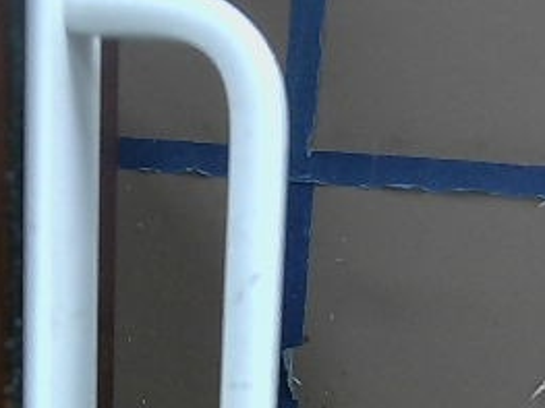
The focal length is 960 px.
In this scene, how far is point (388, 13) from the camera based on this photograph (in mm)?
276

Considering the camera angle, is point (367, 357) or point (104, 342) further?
point (367, 357)

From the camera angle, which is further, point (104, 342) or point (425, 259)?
point (425, 259)

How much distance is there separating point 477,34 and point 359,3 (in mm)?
34

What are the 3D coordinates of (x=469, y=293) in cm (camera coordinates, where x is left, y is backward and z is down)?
(-5.6, -27.6, 2.6)

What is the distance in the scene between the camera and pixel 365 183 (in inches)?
11.02

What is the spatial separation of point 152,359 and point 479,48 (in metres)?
0.134

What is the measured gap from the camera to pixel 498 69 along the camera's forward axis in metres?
0.271

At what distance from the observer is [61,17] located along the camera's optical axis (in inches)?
5.70

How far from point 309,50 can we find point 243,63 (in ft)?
0.443

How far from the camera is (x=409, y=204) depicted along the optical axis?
278mm

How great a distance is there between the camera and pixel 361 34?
277mm

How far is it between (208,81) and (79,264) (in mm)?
145

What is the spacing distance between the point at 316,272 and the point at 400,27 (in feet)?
0.243

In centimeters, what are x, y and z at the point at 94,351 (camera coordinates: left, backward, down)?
(3.0, -15.6, 2.4)

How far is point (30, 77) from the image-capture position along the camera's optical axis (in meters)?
0.144

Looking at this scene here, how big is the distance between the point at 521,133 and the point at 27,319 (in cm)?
16.8

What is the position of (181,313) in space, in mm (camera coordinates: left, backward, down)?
(28, -293, 34)

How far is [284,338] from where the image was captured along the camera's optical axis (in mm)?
287

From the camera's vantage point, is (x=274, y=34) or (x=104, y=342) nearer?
(x=104, y=342)

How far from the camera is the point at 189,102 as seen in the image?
28.8 cm
